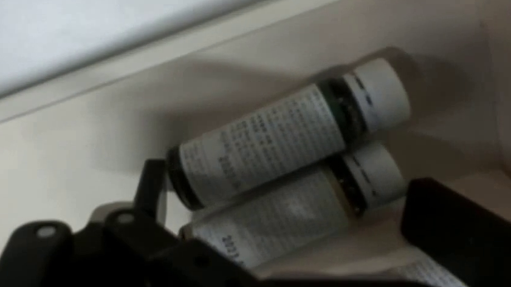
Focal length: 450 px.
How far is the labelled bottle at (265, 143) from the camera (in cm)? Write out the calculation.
True size ≈ 8.1 cm
Edge pixels: (172, 184), (402, 85)
Size in pixels = sqrt((402 - 172)^2 + (184 - 85)^2) = 250 px
Depth = focal length * true size / size in pixels = 450 * 8.1 / 250 = 14.6 cm
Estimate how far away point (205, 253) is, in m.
0.094
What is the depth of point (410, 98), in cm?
15.7
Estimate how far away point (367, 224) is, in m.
0.163
